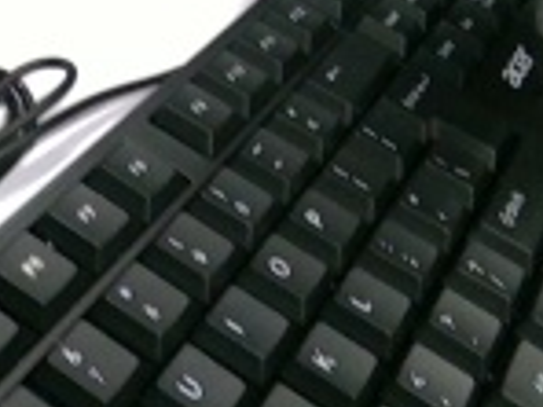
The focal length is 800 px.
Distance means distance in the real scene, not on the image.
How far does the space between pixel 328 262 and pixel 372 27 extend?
0.093 meters

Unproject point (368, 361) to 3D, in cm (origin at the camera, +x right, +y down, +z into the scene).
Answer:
(1.9, 3.2, 16.6)

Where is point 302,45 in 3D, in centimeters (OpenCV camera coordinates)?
(0.7, -4.4, 23.5)

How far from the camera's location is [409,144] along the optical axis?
218mm

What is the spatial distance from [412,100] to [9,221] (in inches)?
4.68

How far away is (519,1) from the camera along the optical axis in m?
0.290

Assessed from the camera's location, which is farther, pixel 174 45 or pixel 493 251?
pixel 174 45

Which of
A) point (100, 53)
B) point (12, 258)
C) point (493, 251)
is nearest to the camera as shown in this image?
point (12, 258)

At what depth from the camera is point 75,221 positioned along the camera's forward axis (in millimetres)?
164

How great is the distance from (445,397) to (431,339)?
1.5 centimetres

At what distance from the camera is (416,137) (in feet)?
0.725

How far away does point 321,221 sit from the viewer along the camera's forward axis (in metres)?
0.188

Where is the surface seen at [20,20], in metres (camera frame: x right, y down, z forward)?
(-0.077, -0.057, 0.239)

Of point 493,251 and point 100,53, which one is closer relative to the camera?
point 493,251

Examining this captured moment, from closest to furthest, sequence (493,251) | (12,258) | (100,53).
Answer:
(12,258) < (493,251) < (100,53)

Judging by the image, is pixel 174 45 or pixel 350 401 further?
pixel 174 45

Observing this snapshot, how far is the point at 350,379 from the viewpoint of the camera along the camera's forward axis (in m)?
0.162

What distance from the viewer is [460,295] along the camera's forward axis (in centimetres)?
19.0

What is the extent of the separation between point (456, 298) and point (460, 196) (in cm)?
3.4

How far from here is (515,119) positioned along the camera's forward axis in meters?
0.246

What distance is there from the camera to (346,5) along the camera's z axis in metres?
0.253

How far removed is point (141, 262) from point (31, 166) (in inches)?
2.04

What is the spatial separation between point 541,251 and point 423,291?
0.139 feet
